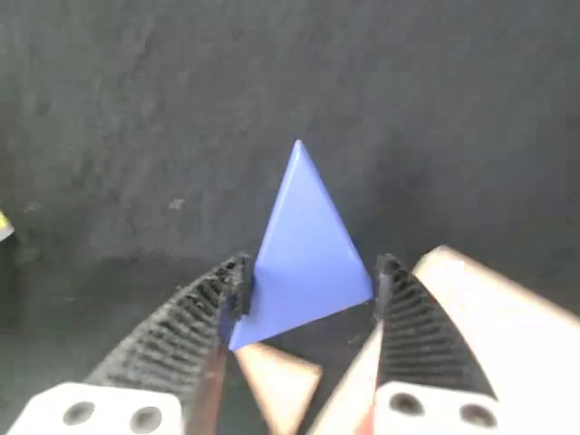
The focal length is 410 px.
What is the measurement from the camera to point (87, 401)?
0.241 feet

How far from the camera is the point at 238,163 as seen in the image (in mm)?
171

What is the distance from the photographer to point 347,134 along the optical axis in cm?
16.5

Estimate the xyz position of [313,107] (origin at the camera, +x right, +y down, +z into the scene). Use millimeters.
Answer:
(11, -41, 165)

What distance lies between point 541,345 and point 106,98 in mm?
206

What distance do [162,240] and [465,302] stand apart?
129 millimetres

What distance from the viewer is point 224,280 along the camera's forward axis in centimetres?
11.4

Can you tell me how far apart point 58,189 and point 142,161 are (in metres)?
0.04

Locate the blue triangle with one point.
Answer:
[304,246]

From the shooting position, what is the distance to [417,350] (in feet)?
0.29

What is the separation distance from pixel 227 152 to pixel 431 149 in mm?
82

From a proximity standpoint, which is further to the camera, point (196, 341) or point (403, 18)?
point (403, 18)

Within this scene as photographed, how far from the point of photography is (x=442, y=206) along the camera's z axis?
0.17m

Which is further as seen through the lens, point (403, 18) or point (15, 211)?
point (15, 211)

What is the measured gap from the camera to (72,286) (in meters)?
0.19

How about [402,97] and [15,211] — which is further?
[15,211]

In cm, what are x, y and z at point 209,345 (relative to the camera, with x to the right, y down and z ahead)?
(-1.7, 3.0, 9.1)

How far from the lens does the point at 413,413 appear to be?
7.5 cm
